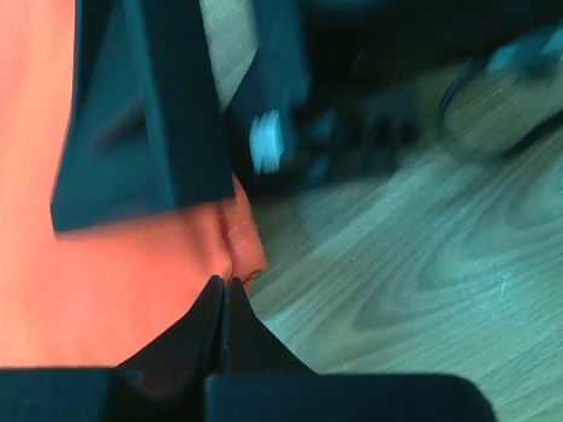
[INFO] pixel x=557, y=118 distance from viewpoint (millimetres): 181
[INFO] pixel x=129, y=180 camera depth (millimetres): 116
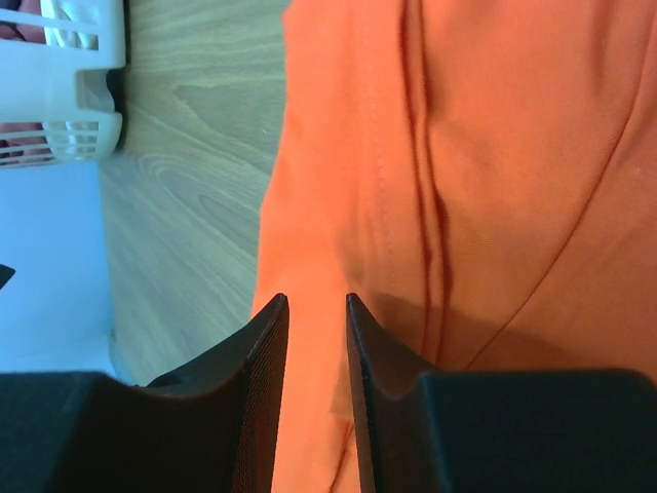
[INFO] pixel x=348, y=426 distance from viewpoint (millimetres): 178
[INFO] pixel x=330, y=330 camera depth (millimetres): 180
